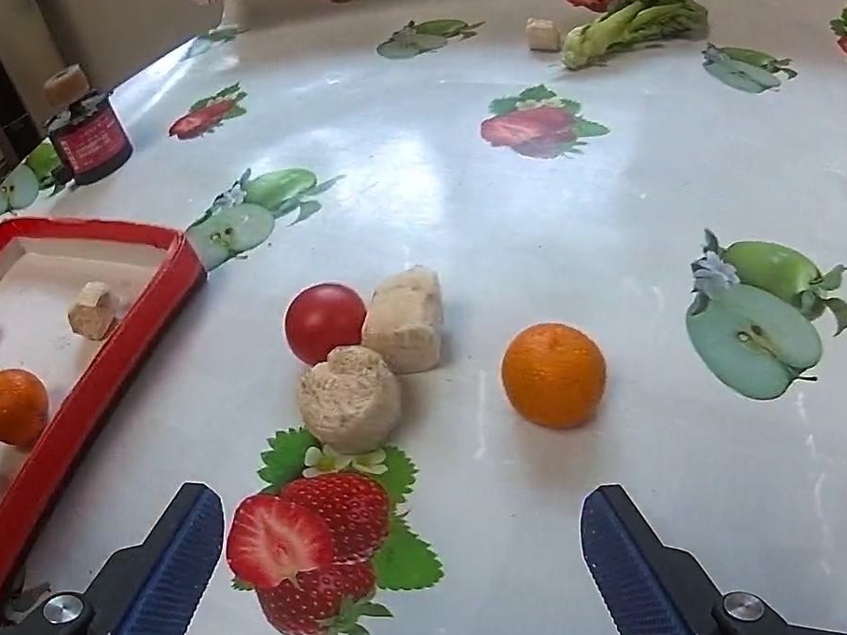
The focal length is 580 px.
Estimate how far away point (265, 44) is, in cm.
52.3
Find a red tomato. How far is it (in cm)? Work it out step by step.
Location: (324, 317)
Edges: (286, 338), (363, 301)
Apparent size = sqrt((363 - 286)**2 + (338 - 301)**2) = 85 px
Real size ~ 3.2 cm
Depth = focal length * real size / apparent size = 580 * 3.2 / 85 = 21.8 cm
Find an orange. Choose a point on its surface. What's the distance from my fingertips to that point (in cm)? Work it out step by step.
Where the fingertips would meet: pixel (403, 497), depth ~ 12.9 cm
Orange: pixel (552, 364), depth ~ 17.8 cm
Forward = object depth - fingertip depth = 17.8 - 12.9 = 4.9 cm
Right of the fingertips ~ 4.8 cm
Down from the fingertips ~ -2.9 cm
Straight-line distance = sqrt(forward**2 + right**2 + down**2) = sqrt(4.9**2 + 4.8**2 + (-2.9)**2) = 7.4 cm
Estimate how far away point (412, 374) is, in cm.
21.9
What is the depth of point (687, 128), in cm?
29.5
